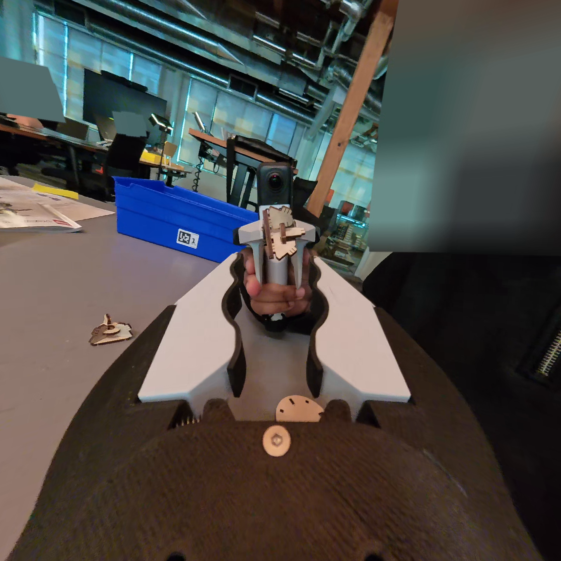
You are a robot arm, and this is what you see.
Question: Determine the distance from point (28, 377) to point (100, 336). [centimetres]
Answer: 5.0 centimetres

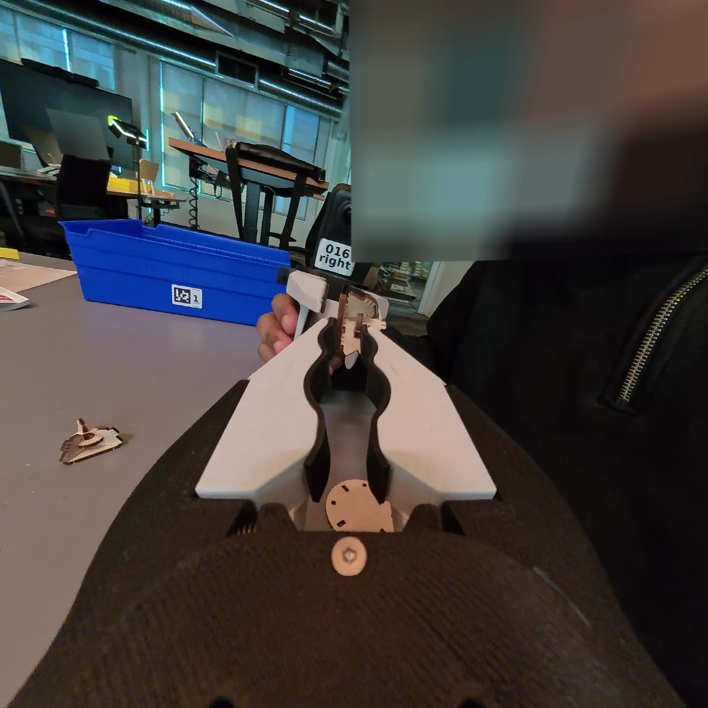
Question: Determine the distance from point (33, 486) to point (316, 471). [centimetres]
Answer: 21.2 centimetres

